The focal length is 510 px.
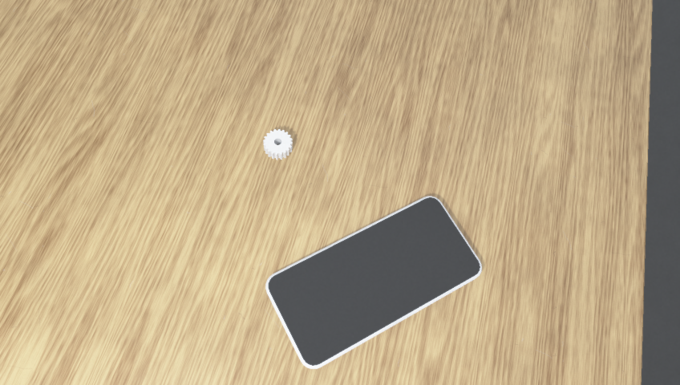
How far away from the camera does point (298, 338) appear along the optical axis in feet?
1.228

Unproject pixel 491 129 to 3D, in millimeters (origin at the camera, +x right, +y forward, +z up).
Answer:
(139, 466, 58)

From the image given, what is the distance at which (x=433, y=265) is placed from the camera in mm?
403

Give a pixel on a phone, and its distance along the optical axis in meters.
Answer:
(371, 281), 0.395 meters

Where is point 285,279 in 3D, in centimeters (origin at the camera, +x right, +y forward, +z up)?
(-4.2, 39.1, -6.7)

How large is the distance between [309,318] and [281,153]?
0.139 m

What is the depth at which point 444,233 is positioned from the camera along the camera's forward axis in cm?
41.4

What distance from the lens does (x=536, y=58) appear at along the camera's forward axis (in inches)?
19.74

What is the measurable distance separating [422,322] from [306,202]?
5.26 inches

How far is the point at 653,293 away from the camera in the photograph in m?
1.283

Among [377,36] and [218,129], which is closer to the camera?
[218,129]

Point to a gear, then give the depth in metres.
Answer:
(280, 148), 0.432 metres

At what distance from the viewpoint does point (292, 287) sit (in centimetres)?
38.9

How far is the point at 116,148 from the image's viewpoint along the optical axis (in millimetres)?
433

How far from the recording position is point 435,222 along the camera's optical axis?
1.370 feet

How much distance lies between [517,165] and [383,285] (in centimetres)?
16.7

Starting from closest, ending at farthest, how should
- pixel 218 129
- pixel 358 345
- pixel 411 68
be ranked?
pixel 358 345 < pixel 218 129 < pixel 411 68

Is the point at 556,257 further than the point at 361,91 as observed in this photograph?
No

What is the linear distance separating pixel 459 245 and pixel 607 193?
150 millimetres
